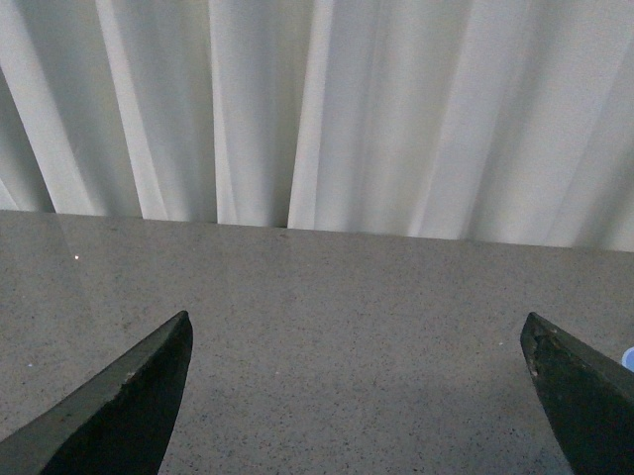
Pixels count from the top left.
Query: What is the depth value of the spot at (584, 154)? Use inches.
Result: 21.5 in.
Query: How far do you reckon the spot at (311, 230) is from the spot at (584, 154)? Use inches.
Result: 16.4 in.
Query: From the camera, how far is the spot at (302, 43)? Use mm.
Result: 537 mm.
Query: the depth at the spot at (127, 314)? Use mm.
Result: 478 mm.
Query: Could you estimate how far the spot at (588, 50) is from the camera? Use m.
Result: 0.474 m.
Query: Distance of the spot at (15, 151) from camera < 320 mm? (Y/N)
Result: N.
